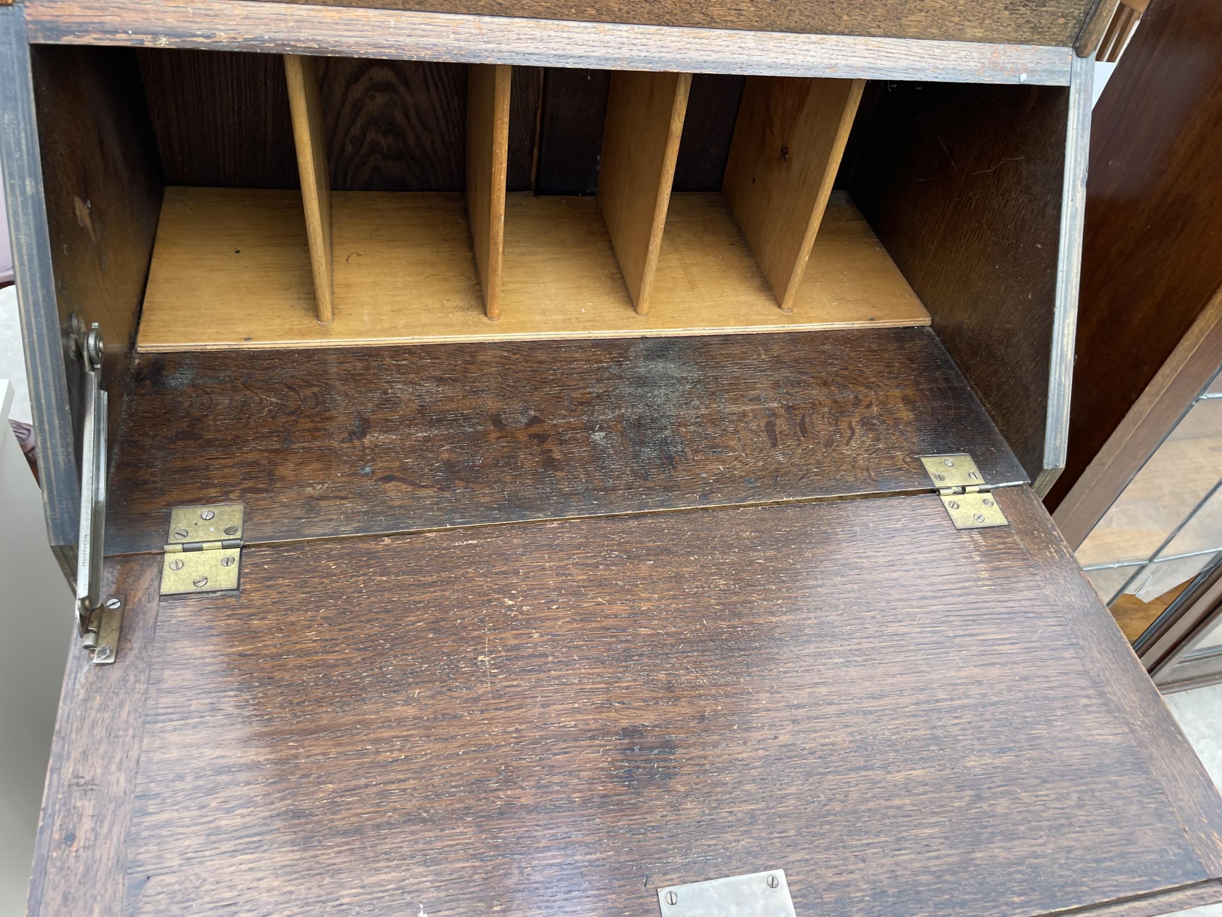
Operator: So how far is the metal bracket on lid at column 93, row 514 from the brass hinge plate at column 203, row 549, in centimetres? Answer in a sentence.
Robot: A straight line from the metal bracket on lid at column 93, row 514 to the brass hinge plate at column 203, row 549 would be 8.0 cm long.
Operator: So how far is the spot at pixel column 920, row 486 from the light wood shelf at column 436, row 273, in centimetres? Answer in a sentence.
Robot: A straight line from the spot at pixel column 920, row 486 to the light wood shelf at column 436, row 273 would be 44.6 cm long.
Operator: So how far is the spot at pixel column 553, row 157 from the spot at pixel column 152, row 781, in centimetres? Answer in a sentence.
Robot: A straight line from the spot at pixel column 553, row 157 to the spot at pixel column 152, row 781 would be 67.2 cm long.
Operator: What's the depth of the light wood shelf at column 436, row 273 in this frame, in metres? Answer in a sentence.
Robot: From the lens, the light wood shelf at column 436, row 273 is about 1.073 m away.
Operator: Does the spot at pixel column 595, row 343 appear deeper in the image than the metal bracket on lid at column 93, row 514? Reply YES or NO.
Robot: YES
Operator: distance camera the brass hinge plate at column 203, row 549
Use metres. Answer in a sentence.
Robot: The z-distance from the camera to the brass hinge plate at column 203, row 549 is 0.866 m.
